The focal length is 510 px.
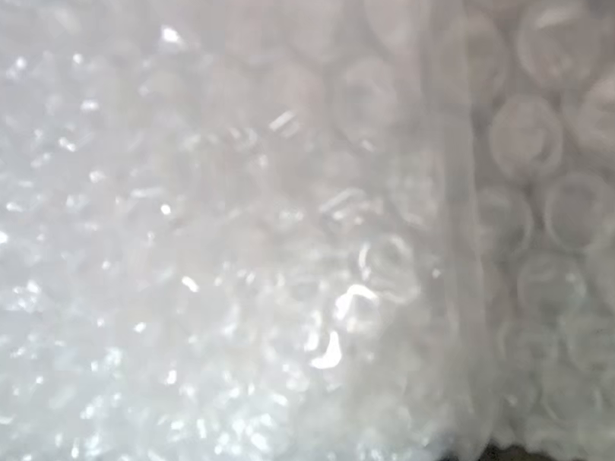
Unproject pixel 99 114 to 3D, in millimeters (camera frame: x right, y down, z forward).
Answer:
(-32, -18, 98)

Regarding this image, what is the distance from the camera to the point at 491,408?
8.4 cm

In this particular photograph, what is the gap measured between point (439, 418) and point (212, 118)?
0.197ft

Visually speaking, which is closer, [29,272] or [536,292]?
[536,292]

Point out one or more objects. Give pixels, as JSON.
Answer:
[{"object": "sheet", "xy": [527, 134]}]

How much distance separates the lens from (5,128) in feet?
0.363

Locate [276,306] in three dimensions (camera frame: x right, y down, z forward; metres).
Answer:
(-0.004, 0.012, 0.097)

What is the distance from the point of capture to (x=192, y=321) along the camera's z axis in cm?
10.7

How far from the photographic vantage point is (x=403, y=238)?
3.17 inches

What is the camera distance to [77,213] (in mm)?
110

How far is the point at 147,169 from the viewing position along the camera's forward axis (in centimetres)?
9.8

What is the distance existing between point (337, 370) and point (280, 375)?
0.012m

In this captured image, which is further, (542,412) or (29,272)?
(29,272)

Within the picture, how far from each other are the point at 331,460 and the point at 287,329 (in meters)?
0.028

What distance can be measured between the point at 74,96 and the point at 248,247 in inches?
1.45

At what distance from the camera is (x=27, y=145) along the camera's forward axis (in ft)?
0.360

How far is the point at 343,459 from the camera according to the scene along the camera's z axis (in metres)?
0.105
